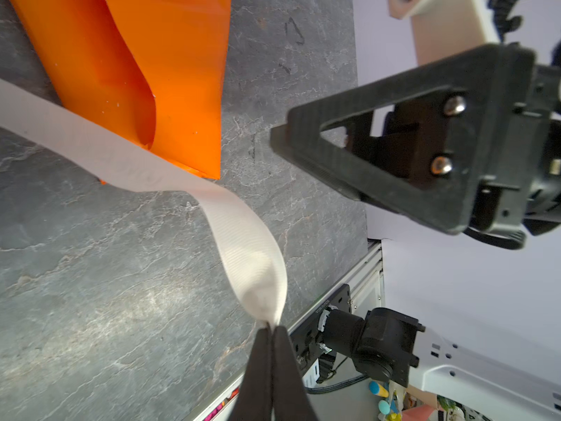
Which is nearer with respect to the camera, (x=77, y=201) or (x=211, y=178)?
(x=77, y=201)

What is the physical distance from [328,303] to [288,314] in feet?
0.354

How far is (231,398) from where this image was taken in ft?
0.935

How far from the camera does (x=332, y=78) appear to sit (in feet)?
1.477

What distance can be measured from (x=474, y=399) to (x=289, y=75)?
453 millimetres

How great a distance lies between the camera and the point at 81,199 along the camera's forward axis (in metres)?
0.168

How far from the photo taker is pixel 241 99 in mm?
283

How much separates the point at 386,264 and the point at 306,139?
0.663m

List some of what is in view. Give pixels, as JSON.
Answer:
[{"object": "cream ribbon", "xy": [246, 247]}]

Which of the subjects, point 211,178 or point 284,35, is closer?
point 211,178

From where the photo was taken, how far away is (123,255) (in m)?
0.190

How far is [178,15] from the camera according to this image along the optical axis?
0.165 meters

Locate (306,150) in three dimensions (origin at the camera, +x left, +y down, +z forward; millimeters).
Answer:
(-11, -24, 101)

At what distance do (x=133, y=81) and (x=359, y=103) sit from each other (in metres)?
0.157

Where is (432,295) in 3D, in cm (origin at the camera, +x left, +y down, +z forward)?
(-38.2, 20.2, 62.9)

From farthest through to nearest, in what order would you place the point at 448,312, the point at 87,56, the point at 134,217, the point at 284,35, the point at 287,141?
the point at 448,312, the point at 284,35, the point at 134,217, the point at 87,56, the point at 287,141

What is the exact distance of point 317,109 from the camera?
0.324 feet

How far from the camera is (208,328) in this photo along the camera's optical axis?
0.255 m
